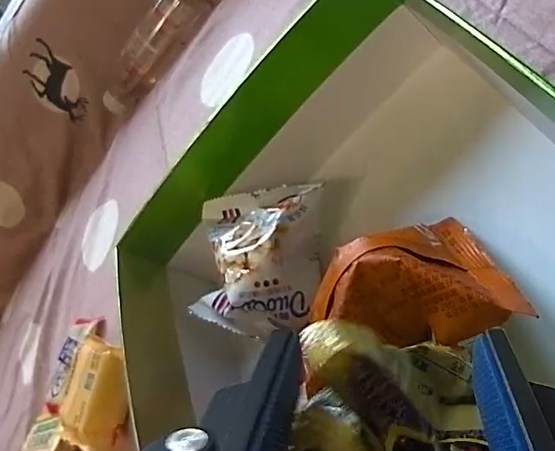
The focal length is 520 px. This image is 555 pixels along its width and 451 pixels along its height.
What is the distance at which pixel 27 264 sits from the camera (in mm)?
739

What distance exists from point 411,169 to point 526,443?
180 mm

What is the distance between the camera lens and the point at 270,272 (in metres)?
0.225

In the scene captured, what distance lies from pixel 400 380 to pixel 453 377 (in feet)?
0.066

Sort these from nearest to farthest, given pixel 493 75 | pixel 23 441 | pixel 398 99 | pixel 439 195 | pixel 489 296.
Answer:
pixel 489 296, pixel 493 75, pixel 439 195, pixel 398 99, pixel 23 441

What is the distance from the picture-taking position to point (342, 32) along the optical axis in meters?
0.236

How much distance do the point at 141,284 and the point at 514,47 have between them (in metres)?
0.229

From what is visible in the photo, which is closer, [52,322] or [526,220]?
[526,220]

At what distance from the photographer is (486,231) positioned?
0.645ft

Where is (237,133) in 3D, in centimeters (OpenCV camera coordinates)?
(-2.1, -4.6, 26.1)

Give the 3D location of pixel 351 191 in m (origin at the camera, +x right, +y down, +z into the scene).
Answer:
(0.038, -0.017, 0.263)

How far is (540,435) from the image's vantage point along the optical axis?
2.88 inches

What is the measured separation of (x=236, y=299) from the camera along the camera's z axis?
227 millimetres

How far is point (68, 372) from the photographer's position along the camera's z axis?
39.3cm

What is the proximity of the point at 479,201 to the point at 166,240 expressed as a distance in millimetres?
173

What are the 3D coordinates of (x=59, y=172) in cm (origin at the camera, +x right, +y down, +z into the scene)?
(-30.5, -6.9, 67.1)

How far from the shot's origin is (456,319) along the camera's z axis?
0.151 metres

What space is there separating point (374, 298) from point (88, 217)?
45.2cm

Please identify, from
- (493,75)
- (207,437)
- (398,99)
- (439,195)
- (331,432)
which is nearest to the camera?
(207,437)

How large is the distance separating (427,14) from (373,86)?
61 mm

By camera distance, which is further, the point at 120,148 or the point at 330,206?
the point at 120,148

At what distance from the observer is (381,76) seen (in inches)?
10.08

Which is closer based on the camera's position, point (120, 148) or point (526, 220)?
point (526, 220)
